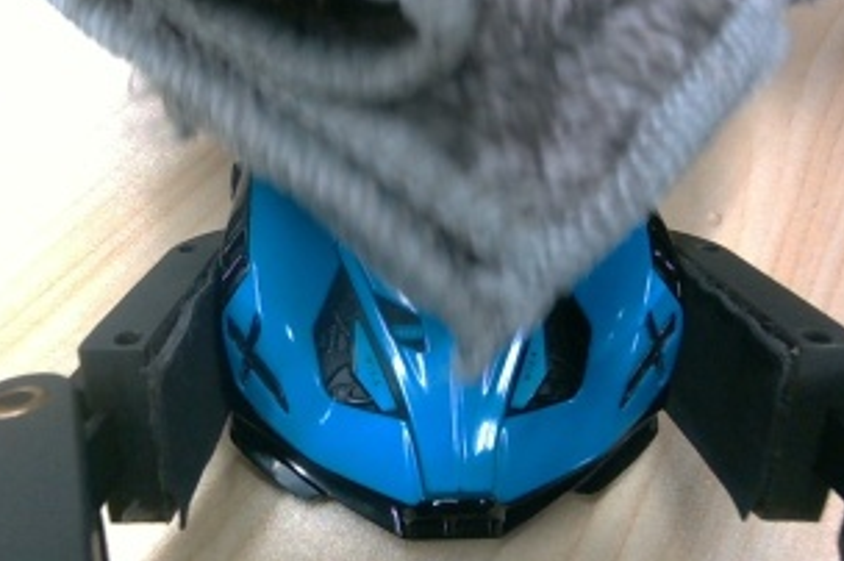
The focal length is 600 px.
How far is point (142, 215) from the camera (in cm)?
12.0
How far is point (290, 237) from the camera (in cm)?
7.8
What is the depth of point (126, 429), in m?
0.063
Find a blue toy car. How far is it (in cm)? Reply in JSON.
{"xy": [442, 451], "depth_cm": 7.1}
